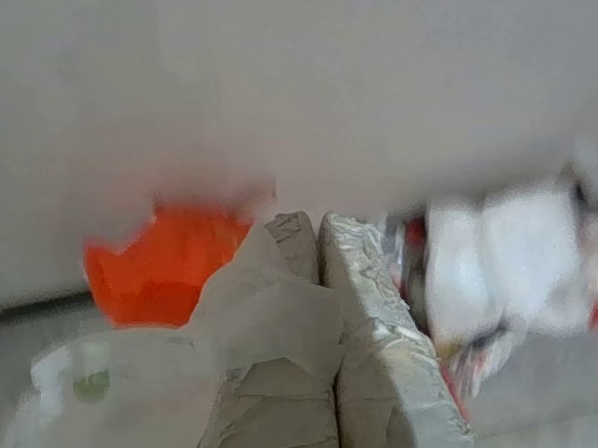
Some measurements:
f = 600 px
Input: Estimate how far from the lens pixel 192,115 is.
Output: 69.9 centimeters
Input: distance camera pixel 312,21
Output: 62.6 centimeters
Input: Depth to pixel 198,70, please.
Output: 64.0 centimeters
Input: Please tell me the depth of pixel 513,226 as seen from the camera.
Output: 92.5 centimeters
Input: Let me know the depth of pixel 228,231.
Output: 76.9 centimeters
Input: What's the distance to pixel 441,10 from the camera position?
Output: 65.7 centimeters
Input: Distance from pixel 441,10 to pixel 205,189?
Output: 37.2 centimeters
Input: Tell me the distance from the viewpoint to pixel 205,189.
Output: 83.1 centimeters
